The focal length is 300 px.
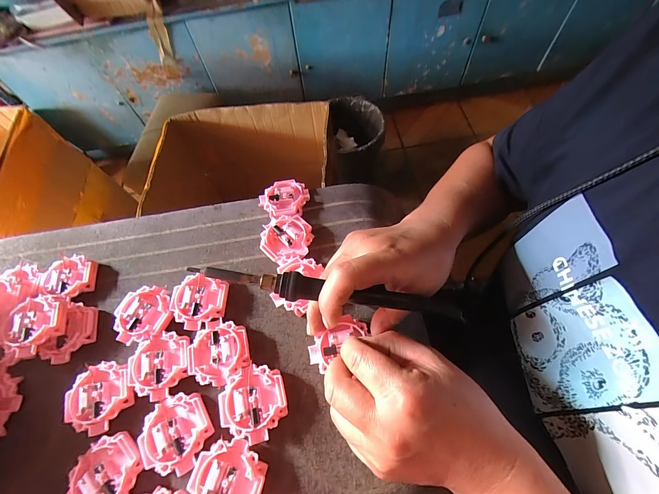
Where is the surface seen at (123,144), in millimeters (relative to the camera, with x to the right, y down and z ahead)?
(-891, -443, 1276)

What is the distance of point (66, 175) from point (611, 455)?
1.180 m

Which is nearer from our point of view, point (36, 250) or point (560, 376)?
point (560, 376)

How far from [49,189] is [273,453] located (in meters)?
0.935

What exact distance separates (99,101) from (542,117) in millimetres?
1404

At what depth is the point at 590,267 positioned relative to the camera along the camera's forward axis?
0.211m

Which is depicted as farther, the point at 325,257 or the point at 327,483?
the point at 325,257

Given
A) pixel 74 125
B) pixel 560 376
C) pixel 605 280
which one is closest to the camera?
pixel 605 280

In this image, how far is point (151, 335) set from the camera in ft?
0.888

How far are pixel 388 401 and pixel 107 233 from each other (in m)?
0.356

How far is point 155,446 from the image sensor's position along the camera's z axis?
0.743 ft

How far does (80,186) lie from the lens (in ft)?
2.859

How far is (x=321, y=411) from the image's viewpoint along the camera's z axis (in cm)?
24.0

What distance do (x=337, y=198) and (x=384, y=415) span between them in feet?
0.731

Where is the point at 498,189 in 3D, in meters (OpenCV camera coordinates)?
(0.188, -0.063, 0.328)

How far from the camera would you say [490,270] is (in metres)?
0.309

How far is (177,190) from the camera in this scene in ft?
2.845

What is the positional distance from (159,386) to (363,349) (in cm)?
17.8

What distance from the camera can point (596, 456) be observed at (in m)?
0.212

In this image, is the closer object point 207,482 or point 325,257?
point 207,482

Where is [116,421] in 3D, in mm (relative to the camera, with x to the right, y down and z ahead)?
(-176, 144, 245)

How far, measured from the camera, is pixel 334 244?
1.015 feet

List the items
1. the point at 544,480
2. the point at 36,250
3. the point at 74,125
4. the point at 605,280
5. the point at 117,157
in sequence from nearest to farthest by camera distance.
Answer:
the point at 544,480 → the point at 605,280 → the point at 36,250 → the point at 74,125 → the point at 117,157
